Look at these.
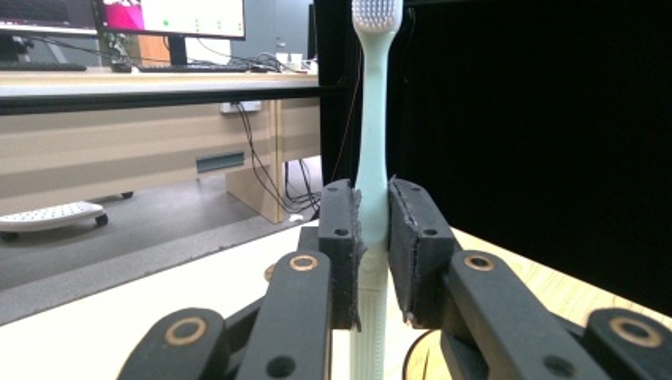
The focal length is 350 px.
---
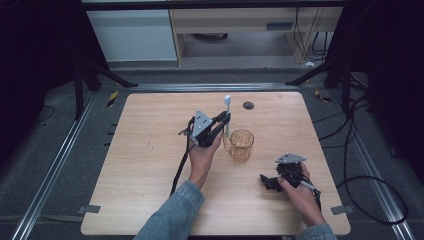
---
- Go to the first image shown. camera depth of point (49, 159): 108 centimetres
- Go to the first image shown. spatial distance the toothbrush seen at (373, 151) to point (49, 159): 135 centimetres
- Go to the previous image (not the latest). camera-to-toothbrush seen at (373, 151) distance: 10 centimetres
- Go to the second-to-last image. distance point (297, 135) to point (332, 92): 39 centimetres
